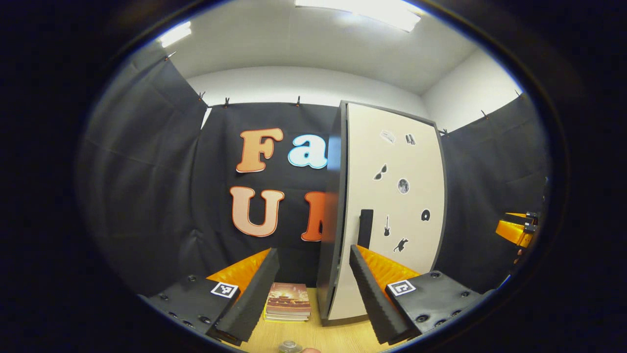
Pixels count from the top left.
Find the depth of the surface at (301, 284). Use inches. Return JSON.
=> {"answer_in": 24.2}
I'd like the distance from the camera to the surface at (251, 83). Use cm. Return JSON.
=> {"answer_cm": 168.0}
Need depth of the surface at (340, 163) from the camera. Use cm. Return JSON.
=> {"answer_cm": 40.4}
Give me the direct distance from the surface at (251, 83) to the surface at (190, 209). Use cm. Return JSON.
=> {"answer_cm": 198.0}
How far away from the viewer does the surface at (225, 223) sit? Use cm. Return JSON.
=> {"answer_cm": 79.0}
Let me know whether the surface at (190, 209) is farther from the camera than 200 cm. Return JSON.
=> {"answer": false}
